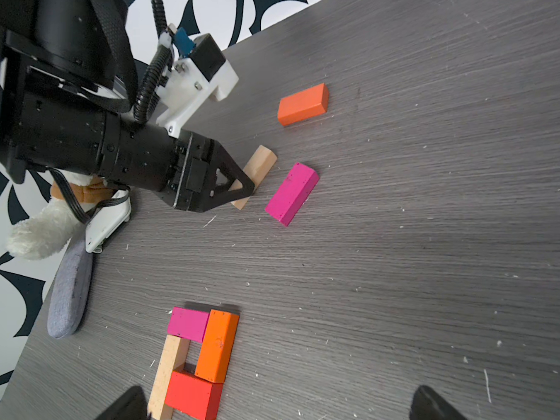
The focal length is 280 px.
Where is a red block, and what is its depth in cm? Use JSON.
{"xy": [192, 395], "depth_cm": 26.4}
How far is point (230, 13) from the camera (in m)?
0.505
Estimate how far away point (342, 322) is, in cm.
22.7
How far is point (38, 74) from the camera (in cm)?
18.4
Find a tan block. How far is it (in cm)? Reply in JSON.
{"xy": [263, 159], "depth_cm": 32.4}
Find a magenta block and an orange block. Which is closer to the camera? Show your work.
Magenta block: pixel (299, 183), depth ≈ 28.5 cm
Orange block: pixel (308, 103), depth ≈ 32.0 cm
Depths: 28.5 < 32.0
Closer: magenta block
